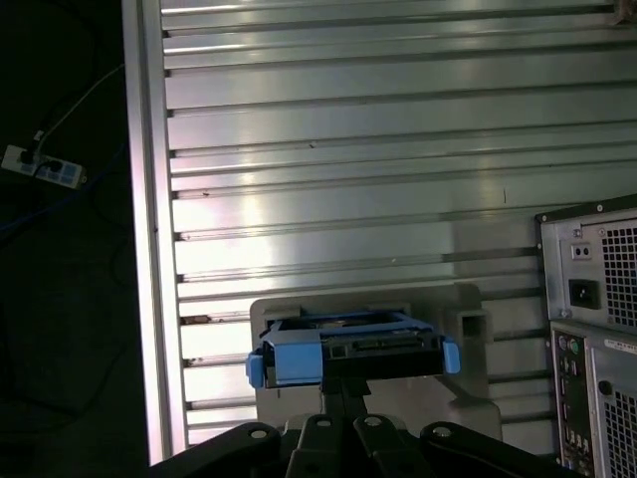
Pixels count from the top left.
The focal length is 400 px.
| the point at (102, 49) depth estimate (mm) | 1210 |
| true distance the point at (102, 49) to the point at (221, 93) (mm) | 1108 |
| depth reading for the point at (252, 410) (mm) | 369 |
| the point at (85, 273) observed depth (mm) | 1179 |
